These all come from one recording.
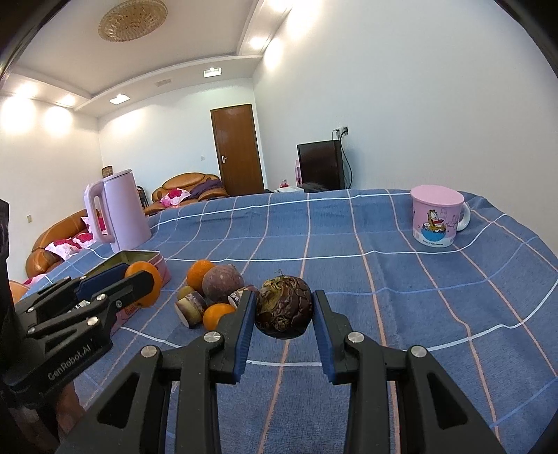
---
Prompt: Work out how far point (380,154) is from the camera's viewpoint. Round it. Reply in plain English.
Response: The picture puts point (380,154) at a depth of 124 cm.

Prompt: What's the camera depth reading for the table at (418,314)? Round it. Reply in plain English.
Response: Relative to the camera, the table at (418,314) sits at a depth of 18 cm.

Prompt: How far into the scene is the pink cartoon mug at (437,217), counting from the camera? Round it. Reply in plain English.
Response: The picture puts the pink cartoon mug at (437,217) at a depth of 27 cm.

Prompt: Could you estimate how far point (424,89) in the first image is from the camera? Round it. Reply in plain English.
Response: The range from the camera to point (424,89) in the first image is 71 cm.

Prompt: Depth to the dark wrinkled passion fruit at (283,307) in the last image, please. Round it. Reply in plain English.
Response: The range from the camera to the dark wrinkled passion fruit at (283,307) in the last image is 10 cm.

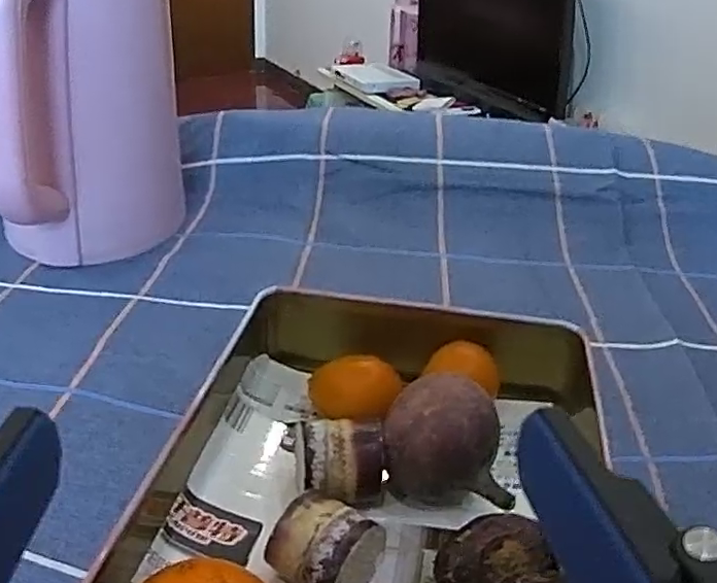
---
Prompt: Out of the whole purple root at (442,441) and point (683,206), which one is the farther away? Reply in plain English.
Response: For the whole purple root at (442,441) versus point (683,206), the deeper object is point (683,206).

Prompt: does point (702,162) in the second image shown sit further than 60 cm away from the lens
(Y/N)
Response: N

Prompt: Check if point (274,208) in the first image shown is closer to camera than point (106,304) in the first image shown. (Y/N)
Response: N

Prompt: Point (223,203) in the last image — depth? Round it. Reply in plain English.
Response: Point (223,203) in the last image sits 47 cm from the camera.

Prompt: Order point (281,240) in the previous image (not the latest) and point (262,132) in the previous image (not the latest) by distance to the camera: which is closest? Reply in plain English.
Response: In the comparison between point (281,240) in the previous image (not the latest) and point (262,132) in the previous image (not the latest), the closer to the camera is point (281,240) in the previous image (not the latest).

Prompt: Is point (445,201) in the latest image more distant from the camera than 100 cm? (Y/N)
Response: N

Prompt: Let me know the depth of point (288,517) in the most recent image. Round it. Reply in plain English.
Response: Judging by eye, point (288,517) in the most recent image is 19 cm from the camera.

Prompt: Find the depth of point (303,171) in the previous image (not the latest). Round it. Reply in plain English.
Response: The distance between the lens and point (303,171) in the previous image (not the latest) is 214 cm.

